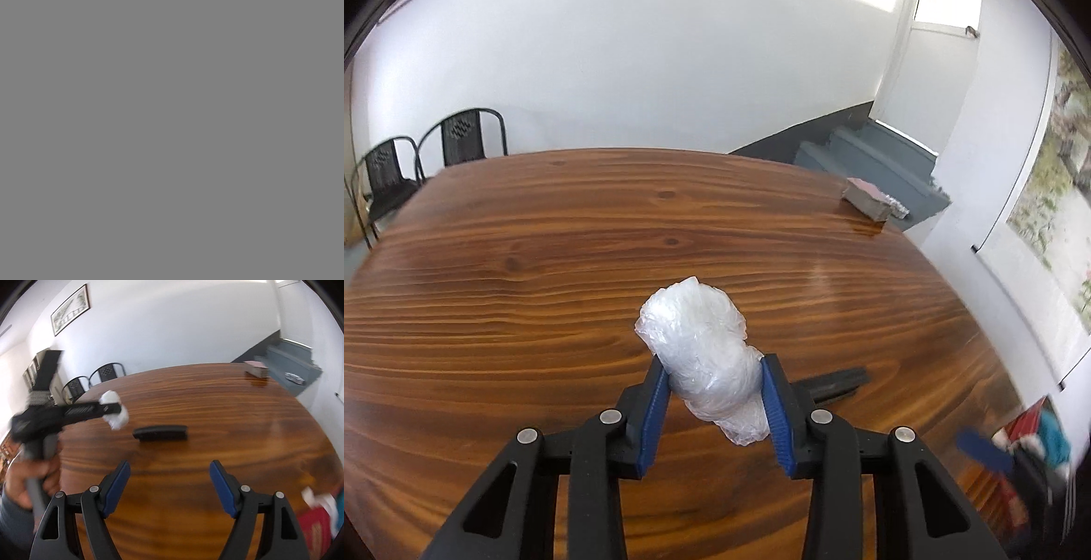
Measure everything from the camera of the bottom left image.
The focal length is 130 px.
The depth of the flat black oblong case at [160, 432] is 0.23m.
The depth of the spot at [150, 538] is 0.12m.
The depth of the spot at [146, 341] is 1.53m.
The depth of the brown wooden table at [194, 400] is 0.34m.
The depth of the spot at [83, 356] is 1.73m.
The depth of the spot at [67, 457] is 0.26m.
